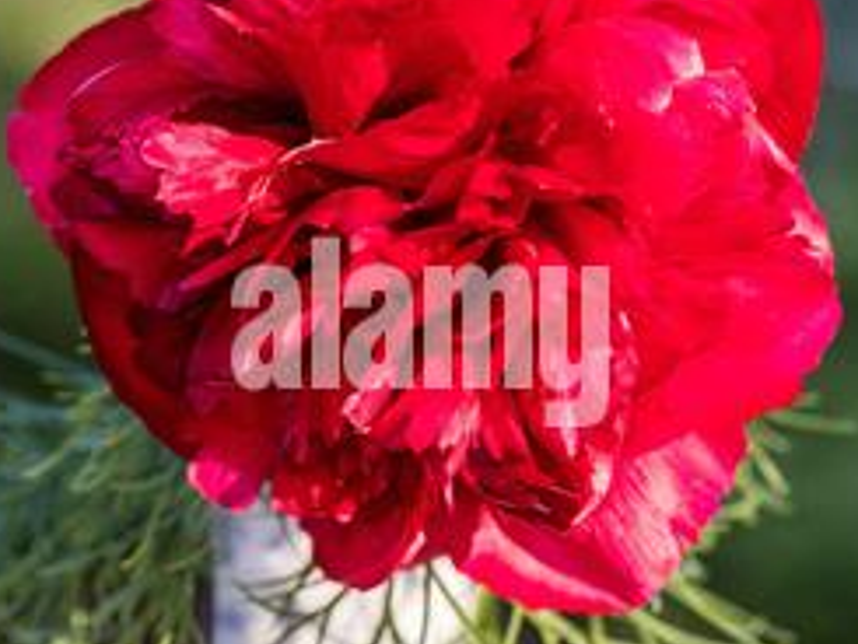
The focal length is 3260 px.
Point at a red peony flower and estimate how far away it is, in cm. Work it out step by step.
Position in the image: (446, 148)
Edges: (89, 330), (817, 43)
Span in pixels = √((817 − 89)² + (330 − 43)²) = 783 px
Physical span ≈ 8.7 cm
Depth = focal length × physical span ÷ span in pixels = 3260 × 8.7 ÷ 783 = 36.2 cm
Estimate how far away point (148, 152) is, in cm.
35.4
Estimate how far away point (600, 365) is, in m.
0.355
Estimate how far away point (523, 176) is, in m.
0.355
